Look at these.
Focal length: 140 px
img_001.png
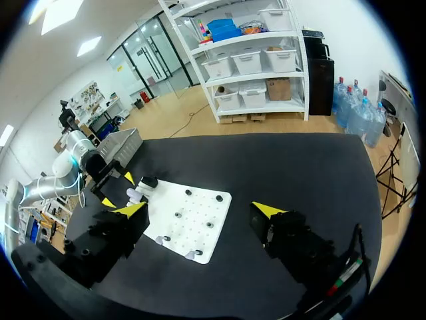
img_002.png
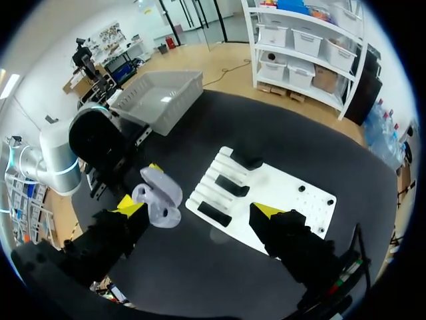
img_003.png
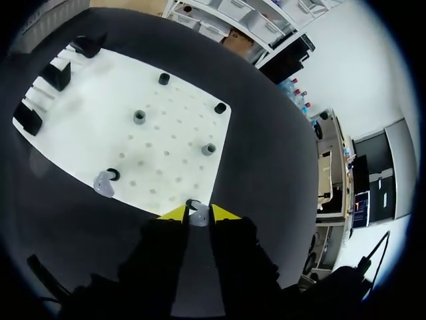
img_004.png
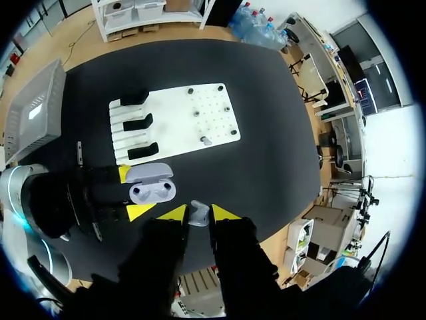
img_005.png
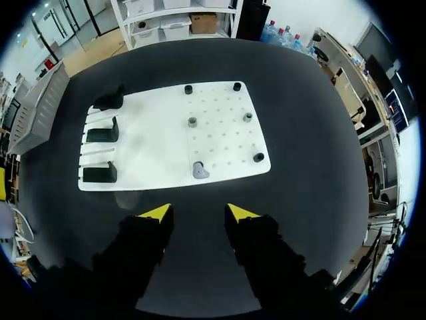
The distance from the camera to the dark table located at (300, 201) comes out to 0.17 m.
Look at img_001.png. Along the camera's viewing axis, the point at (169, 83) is 3.35 m out.
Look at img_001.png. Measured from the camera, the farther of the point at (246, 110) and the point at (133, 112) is the point at (133, 112).
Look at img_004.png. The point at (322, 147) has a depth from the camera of 1.54 m.
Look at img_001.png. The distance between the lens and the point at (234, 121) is 1.74 m.
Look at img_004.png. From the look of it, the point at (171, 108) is 0.30 m from the camera.
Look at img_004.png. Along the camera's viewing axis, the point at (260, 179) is 0.36 m out.
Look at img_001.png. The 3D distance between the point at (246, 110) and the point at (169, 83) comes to 2.71 m.
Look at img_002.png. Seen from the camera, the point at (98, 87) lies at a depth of 1.57 m.
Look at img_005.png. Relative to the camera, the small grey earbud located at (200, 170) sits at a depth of 0.14 m.
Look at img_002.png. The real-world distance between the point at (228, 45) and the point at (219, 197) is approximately 3.43 m.
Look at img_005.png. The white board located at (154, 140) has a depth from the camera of 0.18 m.
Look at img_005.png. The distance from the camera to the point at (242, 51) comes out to 0.26 m.
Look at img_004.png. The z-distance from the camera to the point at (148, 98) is 0.29 m.
